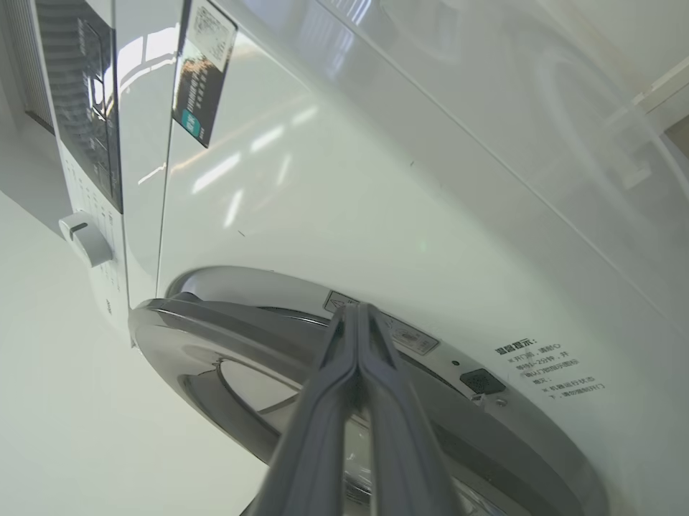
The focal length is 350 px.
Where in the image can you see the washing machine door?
(209, 337)

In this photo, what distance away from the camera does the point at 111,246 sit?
1.079 feet

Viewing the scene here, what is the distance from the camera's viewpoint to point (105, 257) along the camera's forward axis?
0.339 m

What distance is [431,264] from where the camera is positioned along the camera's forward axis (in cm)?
13.9

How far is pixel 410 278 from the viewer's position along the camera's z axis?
0.145 metres

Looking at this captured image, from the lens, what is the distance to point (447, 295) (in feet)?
0.468

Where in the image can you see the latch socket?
[481,381]

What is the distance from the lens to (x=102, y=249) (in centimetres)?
33.5
